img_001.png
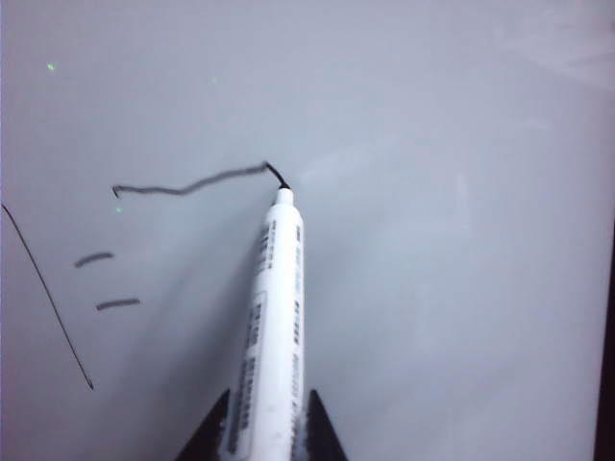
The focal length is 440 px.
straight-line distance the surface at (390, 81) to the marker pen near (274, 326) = 92 millimetres.
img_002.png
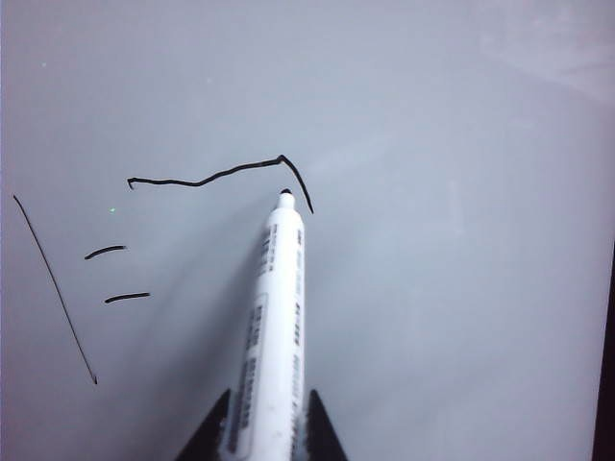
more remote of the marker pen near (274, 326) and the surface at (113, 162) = The surface at (113, 162).
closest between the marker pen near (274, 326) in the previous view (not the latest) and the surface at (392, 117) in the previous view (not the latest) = The marker pen near (274, 326) in the previous view (not the latest).
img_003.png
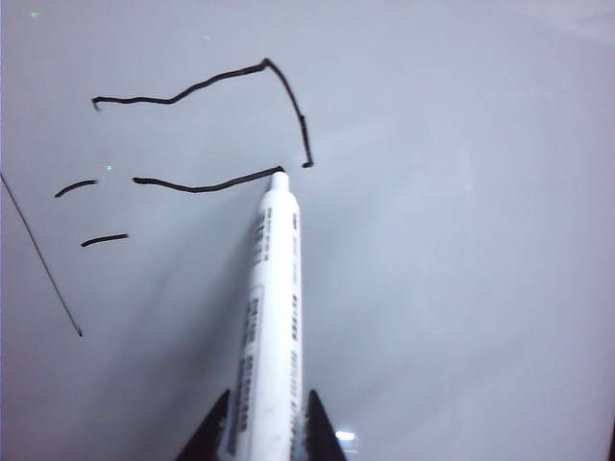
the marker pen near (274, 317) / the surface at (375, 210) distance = 79 millimetres.
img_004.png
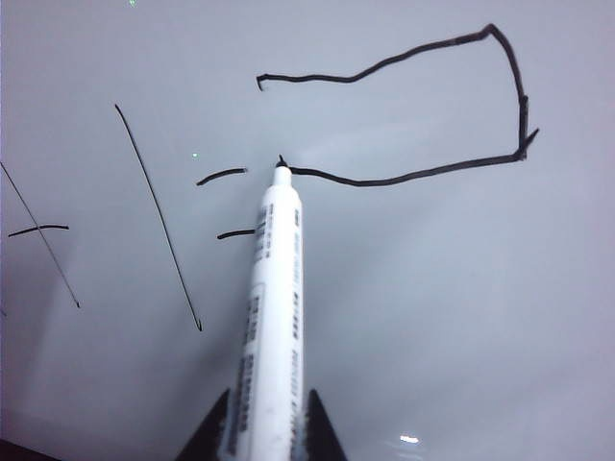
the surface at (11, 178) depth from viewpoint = 238 millimetres.
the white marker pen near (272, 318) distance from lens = 104 millimetres.
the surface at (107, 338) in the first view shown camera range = 246 millimetres.
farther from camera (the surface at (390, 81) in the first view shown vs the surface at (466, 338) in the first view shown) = The surface at (466, 338) in the first view shown.
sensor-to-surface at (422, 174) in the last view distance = 149 millimetres.
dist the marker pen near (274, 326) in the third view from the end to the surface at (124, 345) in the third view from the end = 183 millimetres.
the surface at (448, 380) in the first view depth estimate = 201 millimetres.
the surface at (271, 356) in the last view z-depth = 96 millimetres.
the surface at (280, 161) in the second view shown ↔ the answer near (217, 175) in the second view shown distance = 29 millimetres.
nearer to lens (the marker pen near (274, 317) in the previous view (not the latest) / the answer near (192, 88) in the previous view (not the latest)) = The marker pen.
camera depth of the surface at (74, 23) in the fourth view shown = 170 millimetres.
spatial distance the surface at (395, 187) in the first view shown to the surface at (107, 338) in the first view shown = 184 millimetres.
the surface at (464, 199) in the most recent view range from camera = 149 millimetres.
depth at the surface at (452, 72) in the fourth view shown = 130 millimetres.
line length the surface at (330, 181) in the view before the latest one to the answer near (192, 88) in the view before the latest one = 61 millimetres.
